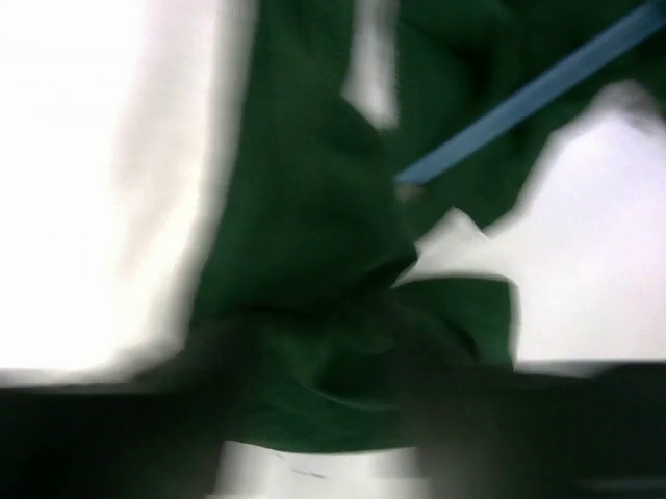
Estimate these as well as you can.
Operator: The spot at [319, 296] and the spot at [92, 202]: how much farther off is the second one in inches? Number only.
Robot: 2.0
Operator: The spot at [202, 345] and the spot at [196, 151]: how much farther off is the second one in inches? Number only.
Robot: 5.4
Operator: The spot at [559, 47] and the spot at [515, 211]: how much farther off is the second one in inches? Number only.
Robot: 1.5
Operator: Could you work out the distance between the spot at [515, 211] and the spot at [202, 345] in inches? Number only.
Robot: 7.0
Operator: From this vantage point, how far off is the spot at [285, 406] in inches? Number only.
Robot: 8.9
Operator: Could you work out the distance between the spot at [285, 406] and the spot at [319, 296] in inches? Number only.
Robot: 2.8
